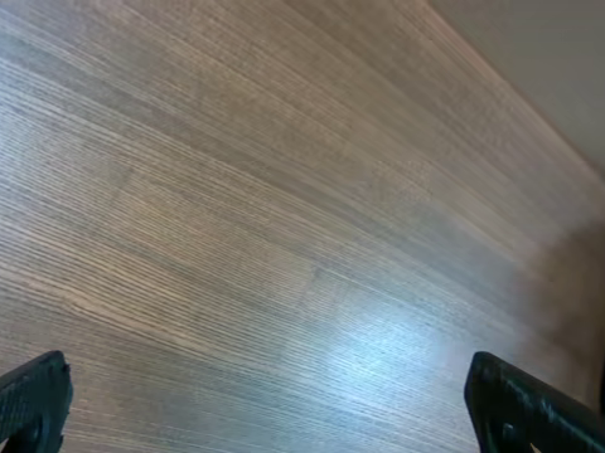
What distance is the point at [44, 390] from the camera at?
81 millimetres
The point at [184, 125] — depth?
288 millimetres
How far is it from the point at [44, 390] over to the point at [135, 213]?
204 millimetres
Estimate how far from the lens the point at [135, 213] is.
271 millimetres
How far into the scene is the point at [179, 150], counting from the camera?
286 millimetres
